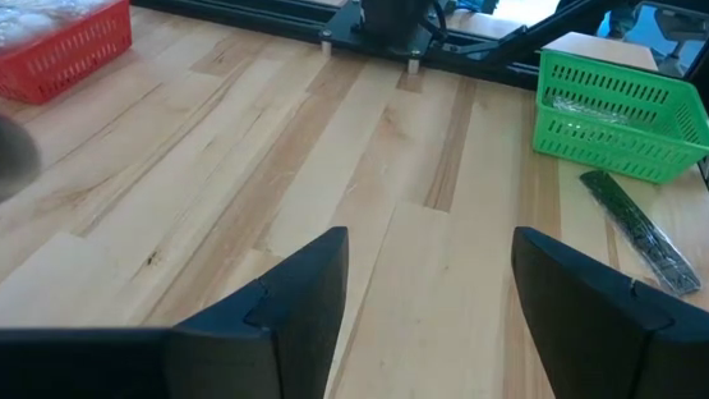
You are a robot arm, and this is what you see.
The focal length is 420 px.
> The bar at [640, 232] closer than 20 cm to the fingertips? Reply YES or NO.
NO
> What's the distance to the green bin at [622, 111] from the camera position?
44.4 cm
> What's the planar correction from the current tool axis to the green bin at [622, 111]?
22.9 cm right, 3.5 cm down
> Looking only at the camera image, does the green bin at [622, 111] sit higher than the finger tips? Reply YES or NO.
YES
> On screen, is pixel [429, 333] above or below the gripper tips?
below
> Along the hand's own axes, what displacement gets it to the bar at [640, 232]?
18.8 cm right, 10.6 cm down, 20.6 cm forward
